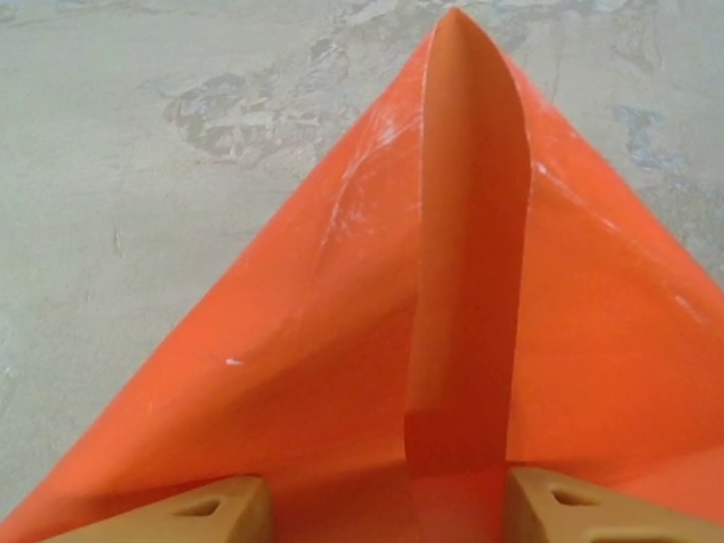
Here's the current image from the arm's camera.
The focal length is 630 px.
the paper seen at <624, 356> → the spot at pixel <651, 130> length:
33.0 centimeters
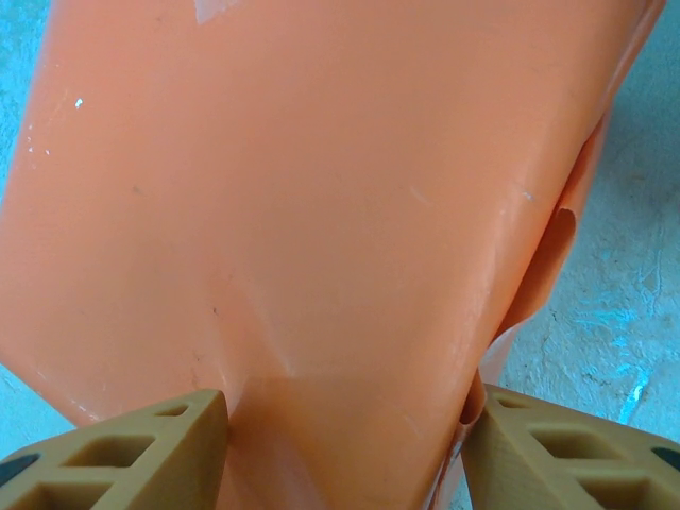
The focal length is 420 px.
the paper seen at <319, 213> → the spot at pixel <248, 247> length:
1.9 centimeters
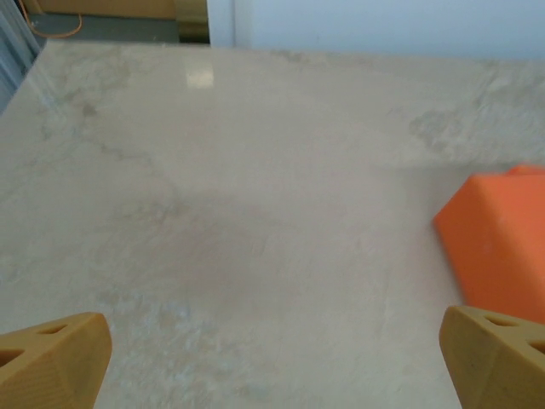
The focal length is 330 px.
the spot at pixel <517, 129> → the spot at pixel <428, 320> length:
27.3 centimeters
